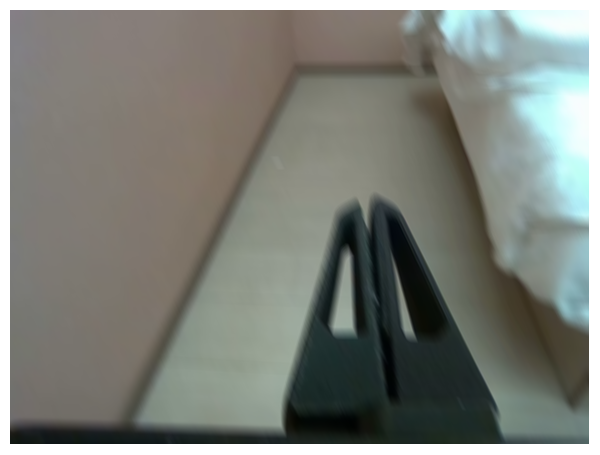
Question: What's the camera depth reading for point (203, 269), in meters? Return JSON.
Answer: {"value_m": 1.152}

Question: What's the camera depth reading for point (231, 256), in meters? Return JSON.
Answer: {"value_m": 1.194}

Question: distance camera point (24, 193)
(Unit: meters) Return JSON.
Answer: {"value_m": 0.572}

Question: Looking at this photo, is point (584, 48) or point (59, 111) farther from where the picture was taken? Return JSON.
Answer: {"value": "point (59, 111)"}

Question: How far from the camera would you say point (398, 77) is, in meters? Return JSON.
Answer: {"value_m": 2.344}

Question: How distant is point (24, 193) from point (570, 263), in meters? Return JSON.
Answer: {"value_m": 0.753}

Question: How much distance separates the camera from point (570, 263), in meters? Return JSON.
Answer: {"value_m": 0.496}

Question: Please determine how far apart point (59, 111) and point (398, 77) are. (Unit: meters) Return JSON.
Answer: {"value_m": 2.098}

